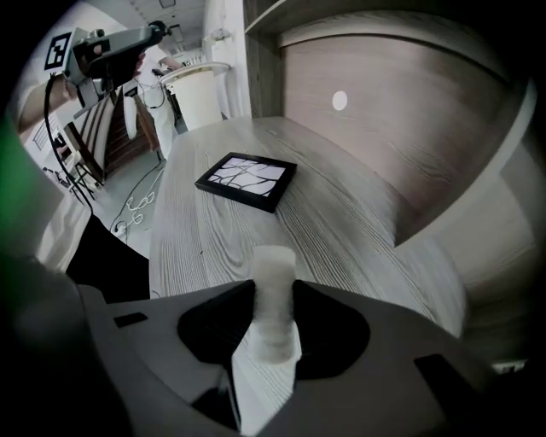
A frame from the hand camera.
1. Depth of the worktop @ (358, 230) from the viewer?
The camera is 162 millimeters from the worktop @ (358, 230).
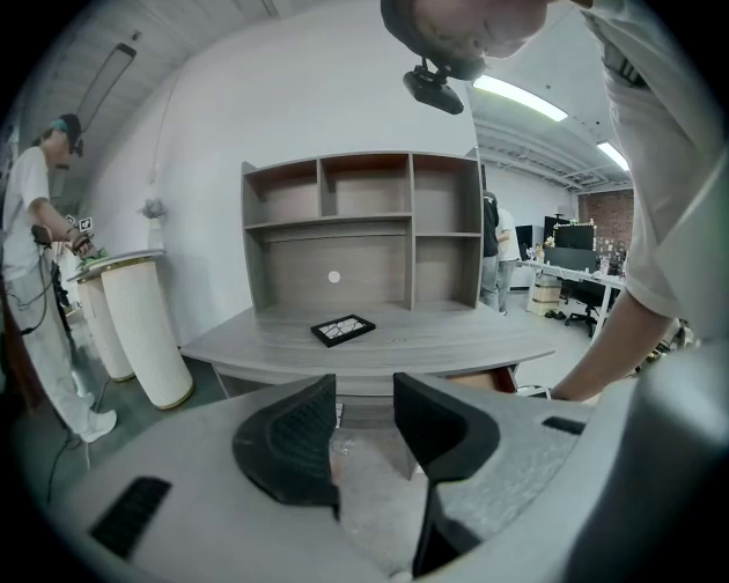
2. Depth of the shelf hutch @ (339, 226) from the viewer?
The camera is 672 millimeters from the shelf hutch @ (339, 226).
